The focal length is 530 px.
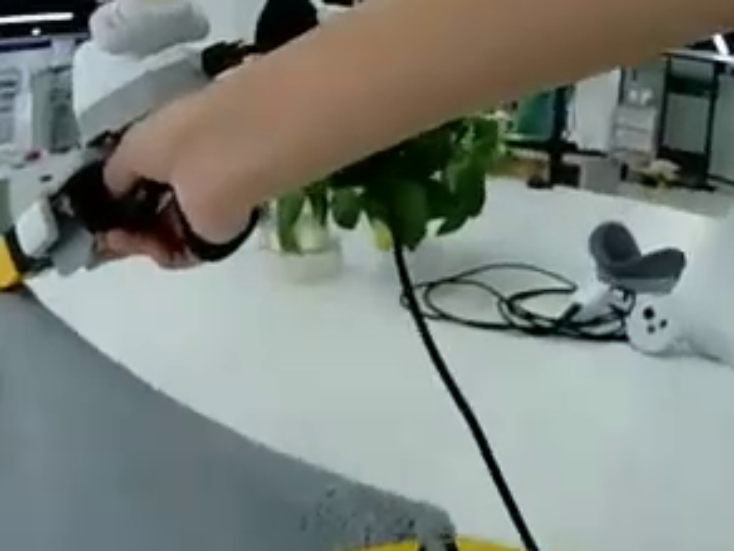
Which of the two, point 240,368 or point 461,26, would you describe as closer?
point 461,26

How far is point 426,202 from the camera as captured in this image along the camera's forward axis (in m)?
0.675

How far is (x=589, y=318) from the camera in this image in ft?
2.034

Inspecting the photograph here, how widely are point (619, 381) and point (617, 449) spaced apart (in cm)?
12.3

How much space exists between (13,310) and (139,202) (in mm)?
93

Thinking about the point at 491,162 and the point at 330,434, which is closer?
the point at 330,434

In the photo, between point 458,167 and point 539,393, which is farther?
point 458,167

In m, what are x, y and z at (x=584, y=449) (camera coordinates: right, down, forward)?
(0.174, 0.142, 0.392)

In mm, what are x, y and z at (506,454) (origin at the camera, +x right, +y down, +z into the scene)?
(107, 140, 392)

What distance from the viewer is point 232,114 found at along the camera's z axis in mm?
189

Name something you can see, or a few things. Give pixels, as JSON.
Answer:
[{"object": "towel", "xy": [54, 519]}, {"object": "cable", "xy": [463, 406]}]

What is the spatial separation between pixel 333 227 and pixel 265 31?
38.59 inches

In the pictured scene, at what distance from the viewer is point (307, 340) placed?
1.912ft

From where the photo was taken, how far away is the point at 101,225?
0.248m

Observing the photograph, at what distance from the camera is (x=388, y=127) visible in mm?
174

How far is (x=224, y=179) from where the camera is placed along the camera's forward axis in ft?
0.664

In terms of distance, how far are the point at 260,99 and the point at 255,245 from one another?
0.753m

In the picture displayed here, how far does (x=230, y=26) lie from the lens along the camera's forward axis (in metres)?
3.108
